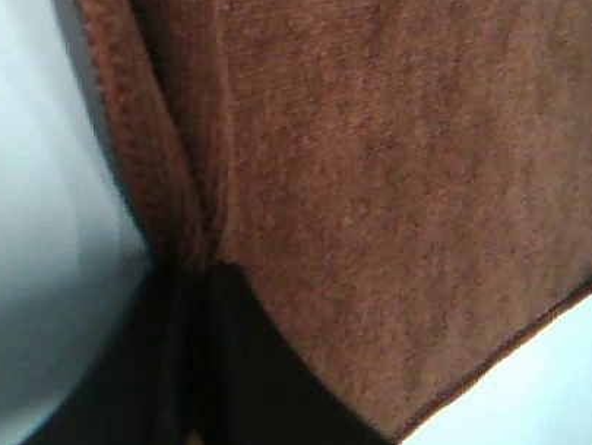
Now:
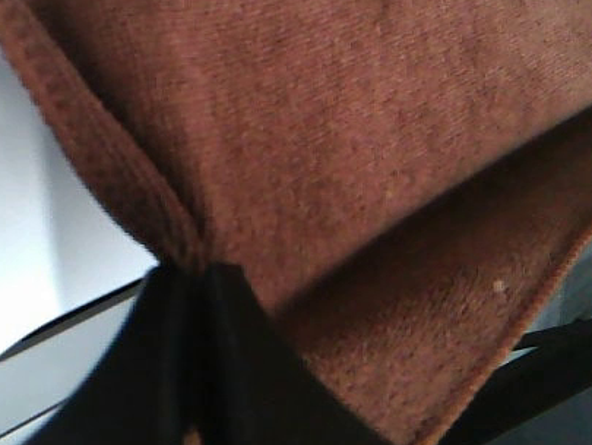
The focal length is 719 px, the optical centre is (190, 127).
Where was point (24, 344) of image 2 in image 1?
out of view
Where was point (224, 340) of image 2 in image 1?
on the gripper
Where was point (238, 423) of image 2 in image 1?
on the gripper
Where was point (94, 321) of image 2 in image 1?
out of view
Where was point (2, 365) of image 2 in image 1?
out of view
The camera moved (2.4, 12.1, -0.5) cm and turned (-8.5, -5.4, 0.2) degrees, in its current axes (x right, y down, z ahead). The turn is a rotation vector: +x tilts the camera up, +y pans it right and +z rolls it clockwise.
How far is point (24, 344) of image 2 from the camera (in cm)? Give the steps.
Same point in image 1: out of view, so can't triangulate
Estimated depth ≈ 16.5 cm
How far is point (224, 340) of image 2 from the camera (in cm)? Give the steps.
Same point in image 1: it moves with the camera, so can't triangulate
Estimated depth ≈ 9.1 cm
